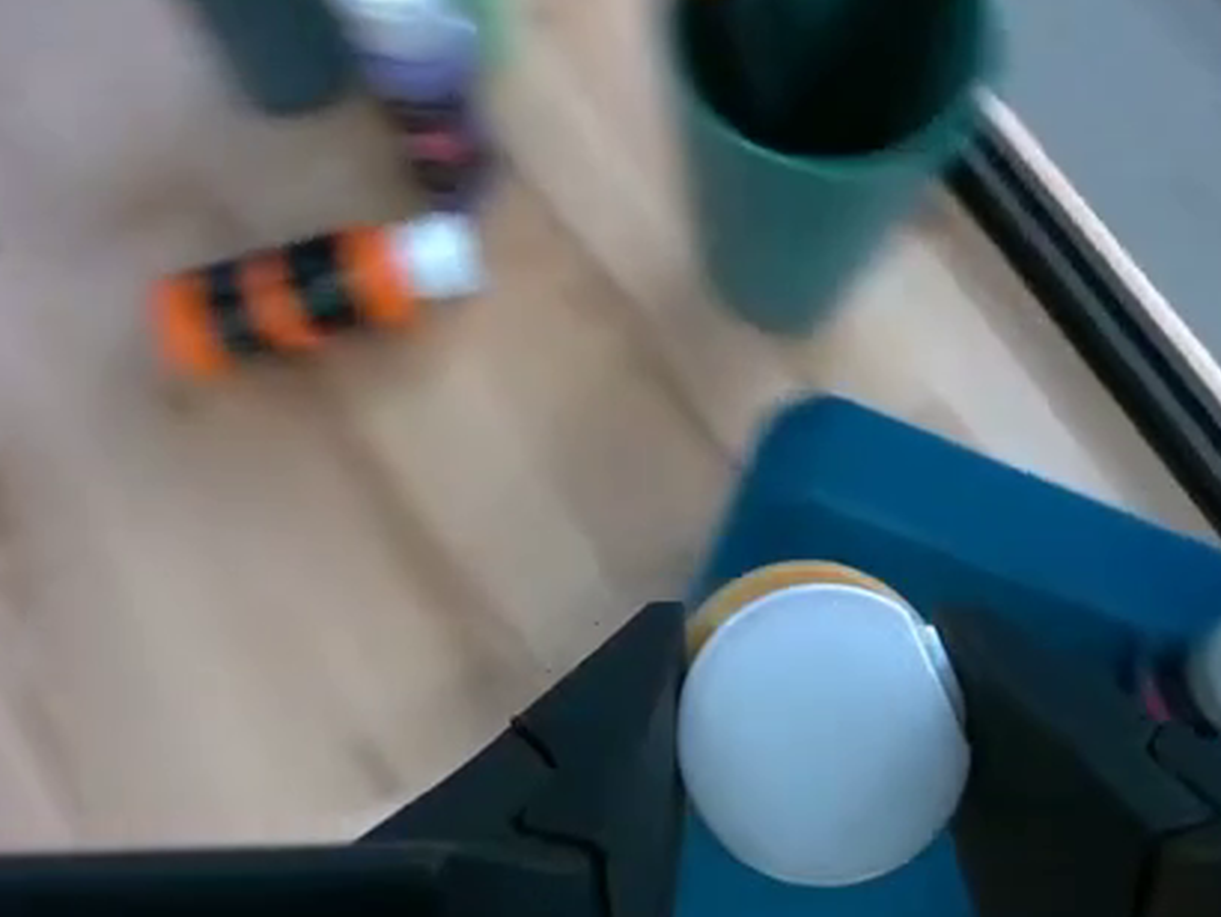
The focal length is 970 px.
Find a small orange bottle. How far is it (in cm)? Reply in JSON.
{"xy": [275, 299], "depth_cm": 30.6}
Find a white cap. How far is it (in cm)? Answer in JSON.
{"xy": [817, 719], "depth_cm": 8.7}
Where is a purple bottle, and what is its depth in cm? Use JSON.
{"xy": [415, 34], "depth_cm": 27.1}
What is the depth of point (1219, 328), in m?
1.29
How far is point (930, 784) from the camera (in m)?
0.09
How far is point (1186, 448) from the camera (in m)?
0.33
